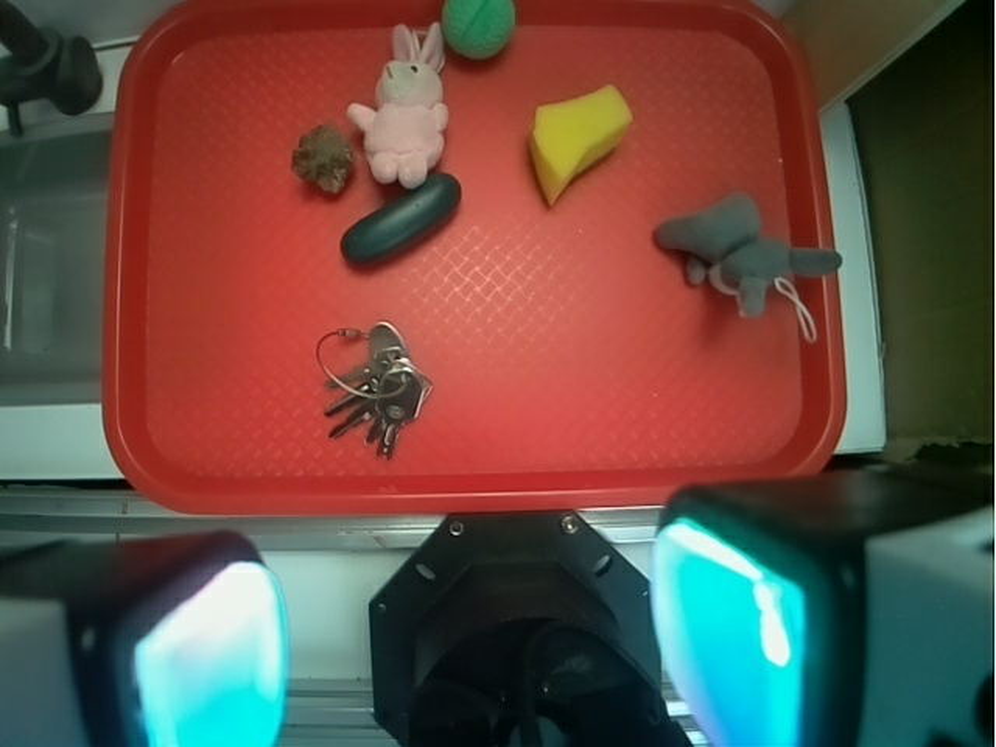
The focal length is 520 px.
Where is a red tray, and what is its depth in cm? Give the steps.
Pixel: (154, 391)
Opposite edges: (473, 66), (473, 509)
Span in pixels = 509 - 66 = 443 px
True span ~ 25.7 cm
Distance = focal length * true span / span in pixels = 520 * 25.7 / 443 = 30.2 cm
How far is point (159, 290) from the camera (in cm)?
28.7
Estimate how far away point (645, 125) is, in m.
0.299
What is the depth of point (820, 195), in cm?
28.0
